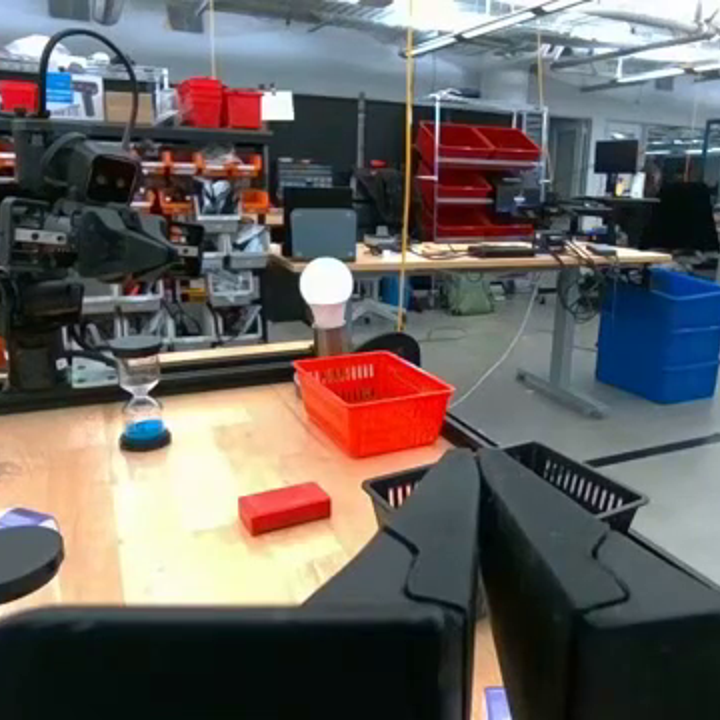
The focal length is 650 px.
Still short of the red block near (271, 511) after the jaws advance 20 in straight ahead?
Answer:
No
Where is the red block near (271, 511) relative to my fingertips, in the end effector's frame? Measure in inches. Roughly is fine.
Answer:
Move 4 in left, 8 in down and 12 in forward.
